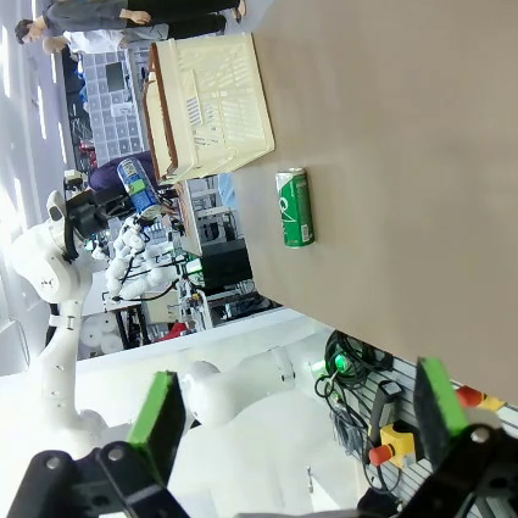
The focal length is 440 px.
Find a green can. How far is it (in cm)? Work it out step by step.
Location: (291, 209)
Edge pixels: (290, 170), (301, 247)
Apparent size = sqrt((301 - 290)^2 + (247 - 170)^2) = 78 px
True size: about 13.1 cm
Depth = focal length * true size / apparent size = 440 * 13.1 / 78 = 73.9 cm
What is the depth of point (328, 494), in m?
1.078
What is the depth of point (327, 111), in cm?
60.8
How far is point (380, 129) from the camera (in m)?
0.491
